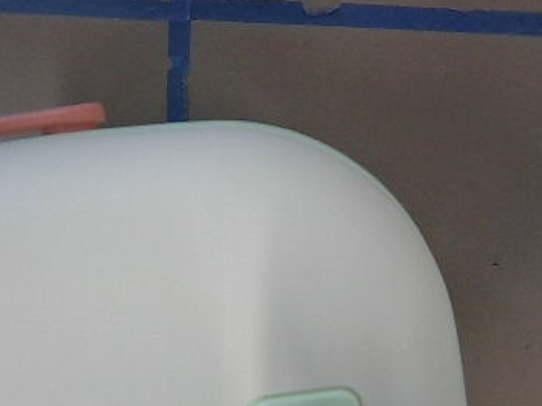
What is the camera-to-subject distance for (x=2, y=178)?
166 millimetres

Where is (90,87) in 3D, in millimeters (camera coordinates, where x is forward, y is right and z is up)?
(333, -82, 53)

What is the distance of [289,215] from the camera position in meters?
0.159

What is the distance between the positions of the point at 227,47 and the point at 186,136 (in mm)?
169

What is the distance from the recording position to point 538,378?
342 millimetres

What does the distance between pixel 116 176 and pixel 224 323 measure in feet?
0.134

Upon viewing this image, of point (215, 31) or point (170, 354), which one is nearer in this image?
point (170, 354)

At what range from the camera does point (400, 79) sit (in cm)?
32.8

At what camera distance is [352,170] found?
0.173 metres

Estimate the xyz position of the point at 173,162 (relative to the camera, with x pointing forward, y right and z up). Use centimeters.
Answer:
(16.3, -2.2, 0.9)

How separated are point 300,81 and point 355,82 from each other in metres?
0.025

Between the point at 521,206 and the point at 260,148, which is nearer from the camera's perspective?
the point at 260,148

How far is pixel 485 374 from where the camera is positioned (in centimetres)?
34.3

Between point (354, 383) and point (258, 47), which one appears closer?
point (354, 383)

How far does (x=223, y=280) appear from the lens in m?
0.156

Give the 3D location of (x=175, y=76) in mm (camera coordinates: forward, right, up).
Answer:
(331, -43, 57)

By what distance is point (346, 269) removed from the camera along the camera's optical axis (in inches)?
6.24

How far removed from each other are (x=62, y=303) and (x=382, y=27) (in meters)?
0.217

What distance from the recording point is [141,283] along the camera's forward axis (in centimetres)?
15.7

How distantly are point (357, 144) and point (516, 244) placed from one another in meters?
0.088

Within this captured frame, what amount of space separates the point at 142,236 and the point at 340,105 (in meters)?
0.190
